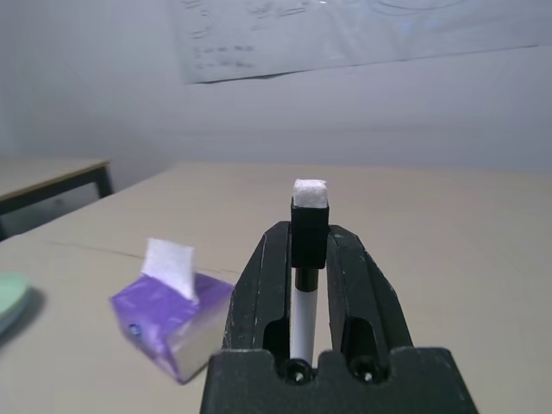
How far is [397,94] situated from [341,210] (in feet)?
2.188

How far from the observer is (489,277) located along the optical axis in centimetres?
44.1

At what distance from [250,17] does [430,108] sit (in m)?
0.721

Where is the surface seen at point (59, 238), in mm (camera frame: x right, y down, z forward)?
(-438, 66, 703)

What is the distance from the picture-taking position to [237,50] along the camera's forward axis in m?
1.319

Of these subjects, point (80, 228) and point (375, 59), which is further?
point (375, 59)

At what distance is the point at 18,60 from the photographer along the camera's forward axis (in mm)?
1858

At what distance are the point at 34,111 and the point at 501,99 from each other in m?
2.313

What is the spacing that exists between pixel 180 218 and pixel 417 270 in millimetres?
481

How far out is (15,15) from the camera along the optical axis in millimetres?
1717

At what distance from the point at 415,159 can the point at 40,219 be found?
1897mm

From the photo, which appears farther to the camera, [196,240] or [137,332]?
[196,240]

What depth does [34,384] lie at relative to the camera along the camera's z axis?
0.353 m

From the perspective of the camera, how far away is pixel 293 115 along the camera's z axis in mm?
1331

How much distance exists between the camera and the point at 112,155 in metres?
1.868

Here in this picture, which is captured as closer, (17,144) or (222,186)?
(222,186)

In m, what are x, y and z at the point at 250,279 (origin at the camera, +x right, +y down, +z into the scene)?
(-0.006, 0.020, 0.094)

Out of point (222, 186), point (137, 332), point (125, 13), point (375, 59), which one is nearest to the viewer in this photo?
point (137, 332)

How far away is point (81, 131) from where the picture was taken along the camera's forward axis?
1.892m

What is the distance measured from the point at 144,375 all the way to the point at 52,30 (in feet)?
6.315

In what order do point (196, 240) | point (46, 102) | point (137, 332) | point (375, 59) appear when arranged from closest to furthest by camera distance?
point (137, 332) < point (196, 240) < point (375, 59) < point (46, 102)

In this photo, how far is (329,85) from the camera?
1228 millimetres

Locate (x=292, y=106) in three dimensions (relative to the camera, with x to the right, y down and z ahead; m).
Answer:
(0.086, -0.388, 1.319)
